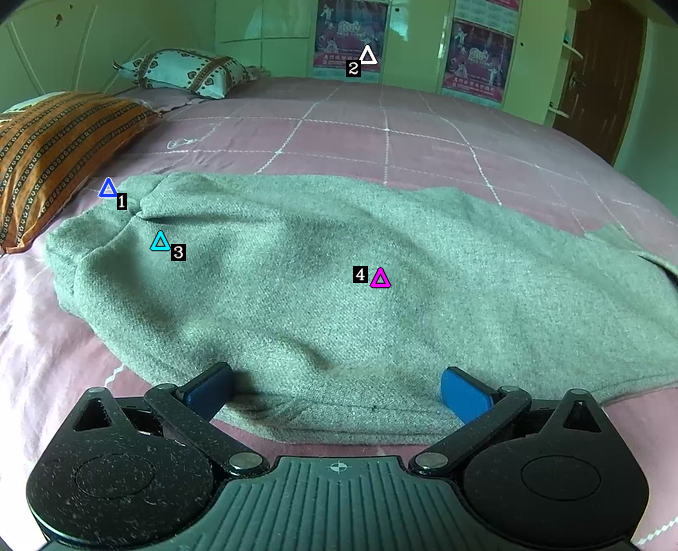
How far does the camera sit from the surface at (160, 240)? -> 19.5 cm.
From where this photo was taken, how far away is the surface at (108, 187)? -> 33.4 cm.
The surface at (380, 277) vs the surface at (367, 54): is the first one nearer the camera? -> Yep.
